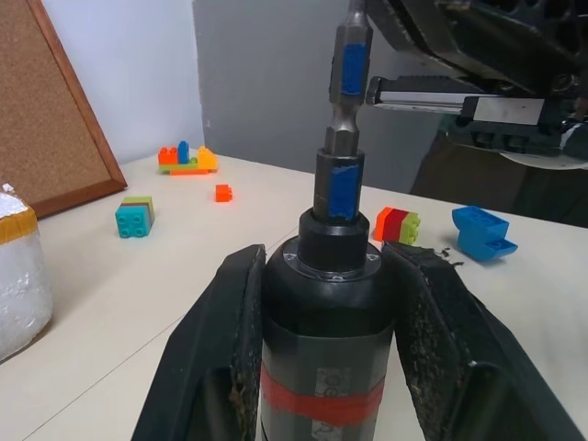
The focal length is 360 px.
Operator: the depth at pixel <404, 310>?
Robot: 8.2 cm from the camera.
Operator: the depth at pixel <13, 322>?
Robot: 23.9 cm from the camera.
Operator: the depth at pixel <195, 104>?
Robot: 81.6 cm from the camera.
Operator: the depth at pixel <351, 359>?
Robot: 8.2 cm from the camera.
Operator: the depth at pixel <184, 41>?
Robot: 75.0 cm from the camera.
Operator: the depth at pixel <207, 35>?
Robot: 76.2 cm from the camera.
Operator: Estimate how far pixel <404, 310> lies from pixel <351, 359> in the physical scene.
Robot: Approximately 1.6 cm.
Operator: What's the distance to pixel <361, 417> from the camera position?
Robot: Pixel <361, 417> sits about 9.1 cm away.
